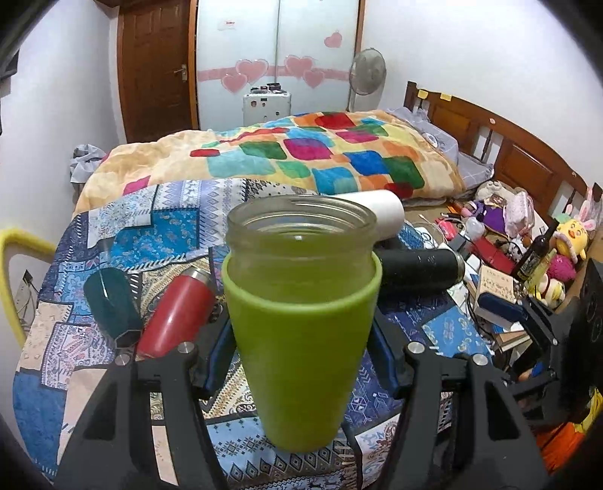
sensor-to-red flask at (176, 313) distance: 202 millimetres
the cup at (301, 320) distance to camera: 69 millimetres
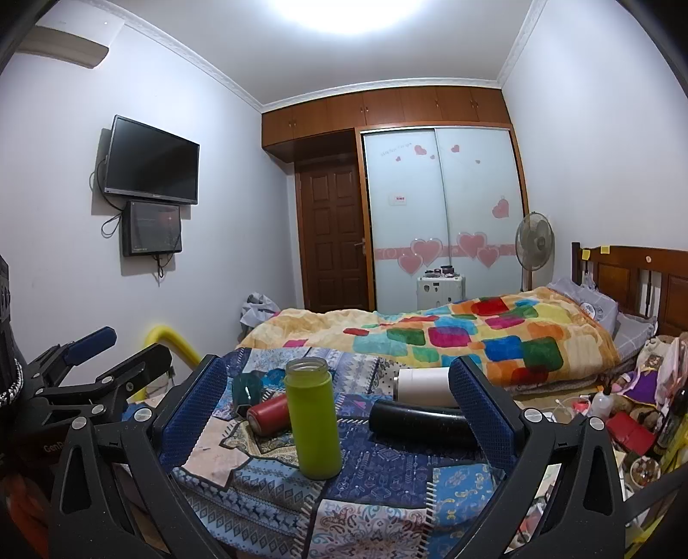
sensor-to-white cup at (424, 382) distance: 451 millimetres
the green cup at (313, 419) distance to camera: 297 millimetres
